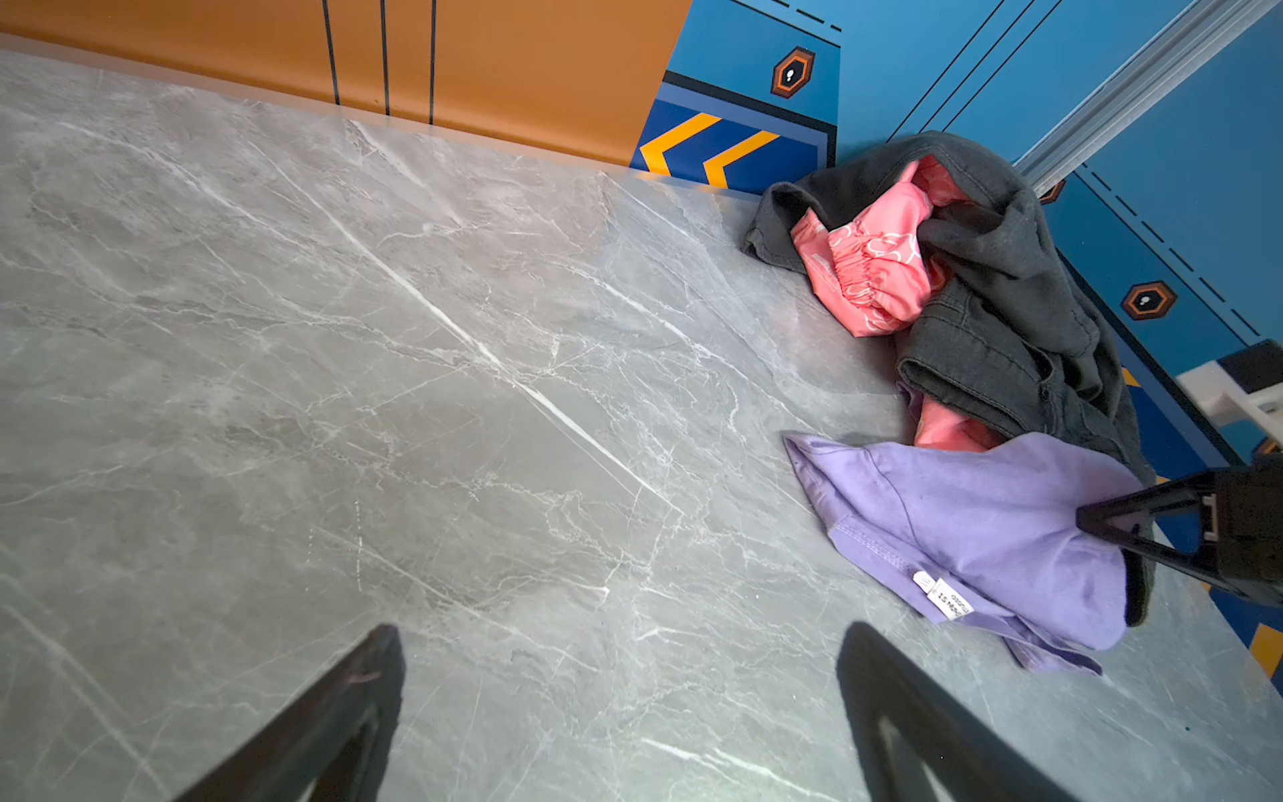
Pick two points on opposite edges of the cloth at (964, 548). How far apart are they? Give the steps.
Real size ≈ 22.0 cm
Edge pixels: (832, 543), (1122, 556)
Size in the image = √((1122 - 832)² + (556 - 543)²) = 290 px
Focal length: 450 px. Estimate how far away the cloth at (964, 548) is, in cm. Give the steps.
Depth = focal length · real size / size in the image = 450 · 22.0 / 290 = 34.1 cm
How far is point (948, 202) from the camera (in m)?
0.442
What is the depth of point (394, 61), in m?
0.368
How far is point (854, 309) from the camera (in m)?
0.452
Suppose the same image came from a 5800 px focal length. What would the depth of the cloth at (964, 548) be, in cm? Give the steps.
Depth = focal length · real size / size in the image = 5800 · 22.0 / 290 = 440.0 cm
